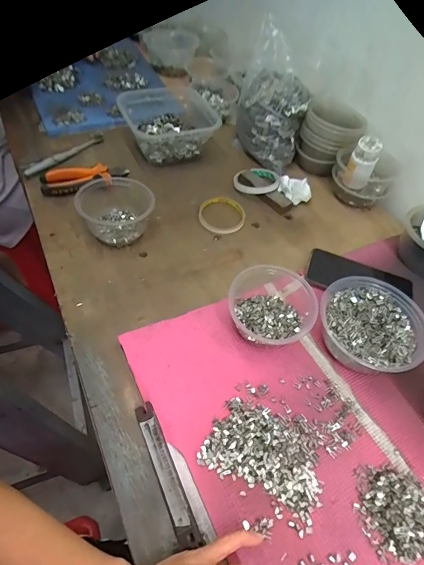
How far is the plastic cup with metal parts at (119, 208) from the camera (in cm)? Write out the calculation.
Opposite edges: (74, 205), (155, 205)
Physical size ~ 13.0 cm
Size in the image = 155 - 74 = 81 px
Focal length ~ 350 px
Distance from the camera = focal length * physical size / size in the image = 350 * 13.0 / 81 = 56.2 cm
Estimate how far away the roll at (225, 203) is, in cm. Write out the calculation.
Opposite edges: (198, 216), (245, 216)
Physical size ~ 8.4 cm
Size in the image = 245 - 198 = 47 px
Distance from the camera = focal length * physical size / size in the image = 350 * 8.4 / 47 = 62.6 cm
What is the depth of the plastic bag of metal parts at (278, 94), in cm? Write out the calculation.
Opposite edges: (267, 15), (280, 174)
Physical size ~ 31.2 cm
Size in the image = sqrt((280 - 267)**2 + (174 - 15)**2) = 160 px
Distance from the camera = focal length * physical size / size in the image = 350 * 31.2 / 160 = 68.2 cm
